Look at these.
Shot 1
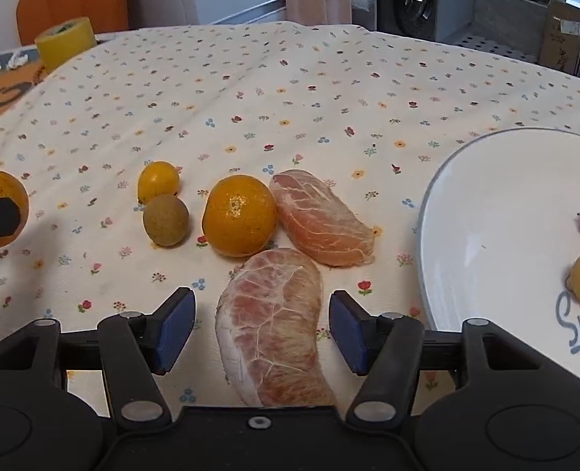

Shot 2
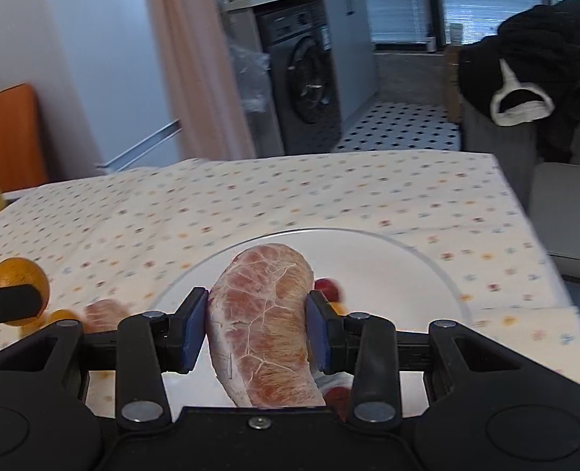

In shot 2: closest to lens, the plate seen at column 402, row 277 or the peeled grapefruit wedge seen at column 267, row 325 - the peeled grapefruit wedge
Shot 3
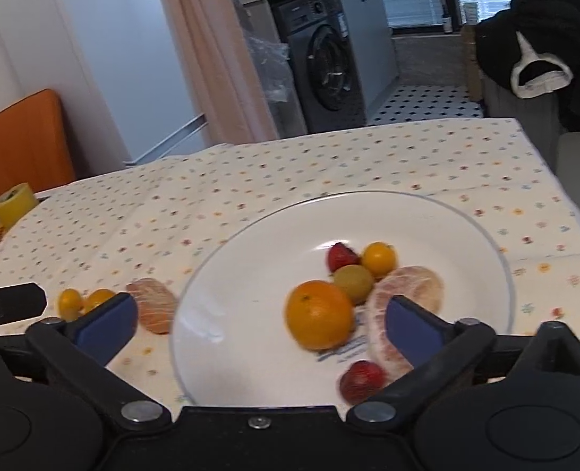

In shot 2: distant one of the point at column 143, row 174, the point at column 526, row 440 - the point at column 143, row 174
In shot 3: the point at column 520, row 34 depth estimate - 0.816 m
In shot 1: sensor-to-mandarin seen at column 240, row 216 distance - 0.180 m
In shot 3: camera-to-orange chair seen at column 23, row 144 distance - 1.041 m
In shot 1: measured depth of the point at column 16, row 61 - 0.461 m
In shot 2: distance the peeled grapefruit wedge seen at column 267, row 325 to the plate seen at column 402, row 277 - 0.164 m
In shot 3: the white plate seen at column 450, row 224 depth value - 0.252 m
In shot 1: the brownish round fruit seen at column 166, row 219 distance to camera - 0.198 m
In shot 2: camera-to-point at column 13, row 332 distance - 0.302 m
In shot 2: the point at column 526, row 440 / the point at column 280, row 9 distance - 1.795 m
